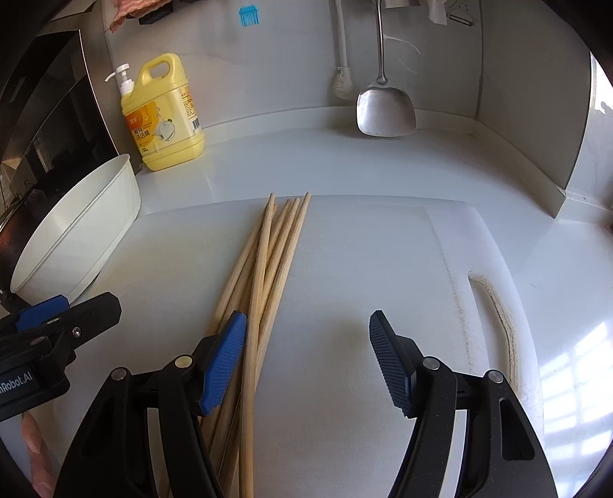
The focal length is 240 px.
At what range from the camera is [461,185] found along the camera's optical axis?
22.5 centimetres

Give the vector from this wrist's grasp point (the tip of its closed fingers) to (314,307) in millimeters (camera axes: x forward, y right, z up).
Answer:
(9, 3, 9)

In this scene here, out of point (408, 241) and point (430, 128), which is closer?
point (408, 241)

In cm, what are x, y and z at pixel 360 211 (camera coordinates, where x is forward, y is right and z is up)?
(19.1, 4.4, 4.2)

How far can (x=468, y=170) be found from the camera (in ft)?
0.815

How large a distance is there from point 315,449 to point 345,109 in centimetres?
45.1

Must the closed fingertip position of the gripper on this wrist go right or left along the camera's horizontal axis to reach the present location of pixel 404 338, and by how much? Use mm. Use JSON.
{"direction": "right", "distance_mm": 39}

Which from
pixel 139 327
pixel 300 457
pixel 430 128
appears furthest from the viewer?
pixel 430 128

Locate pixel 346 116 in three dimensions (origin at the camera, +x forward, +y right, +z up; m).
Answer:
(0.360, 0.070, 0.260)

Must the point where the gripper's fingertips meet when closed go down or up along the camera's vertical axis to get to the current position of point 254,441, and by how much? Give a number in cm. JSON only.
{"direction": "down", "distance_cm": 5.3}

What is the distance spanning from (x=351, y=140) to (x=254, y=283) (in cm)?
28.5

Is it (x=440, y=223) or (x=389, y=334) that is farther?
(x=440, y=223)

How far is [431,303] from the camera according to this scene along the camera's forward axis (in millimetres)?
130

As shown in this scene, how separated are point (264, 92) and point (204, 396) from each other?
0.451m

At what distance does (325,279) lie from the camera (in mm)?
151

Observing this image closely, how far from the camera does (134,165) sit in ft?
1.297

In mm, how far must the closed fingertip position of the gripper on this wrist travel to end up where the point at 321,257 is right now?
52

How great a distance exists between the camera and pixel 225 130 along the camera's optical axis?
389mm

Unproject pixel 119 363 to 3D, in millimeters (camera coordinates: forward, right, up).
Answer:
(120, -139, -75)

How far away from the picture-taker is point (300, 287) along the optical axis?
5.85 inches

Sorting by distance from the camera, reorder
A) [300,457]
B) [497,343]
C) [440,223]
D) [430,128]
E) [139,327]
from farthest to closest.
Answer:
1. [430,128]
2. [440,223]
3. [139,327]
4. [497,343]
5. [300,457]

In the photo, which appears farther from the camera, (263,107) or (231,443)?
(263,107)

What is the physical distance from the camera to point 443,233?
0.165 meters

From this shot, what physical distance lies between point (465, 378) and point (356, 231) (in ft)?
0.429

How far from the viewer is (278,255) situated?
16.3 centimetres

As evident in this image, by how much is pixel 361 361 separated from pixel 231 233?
0.143 meters

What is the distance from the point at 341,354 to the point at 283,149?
0.989 ft
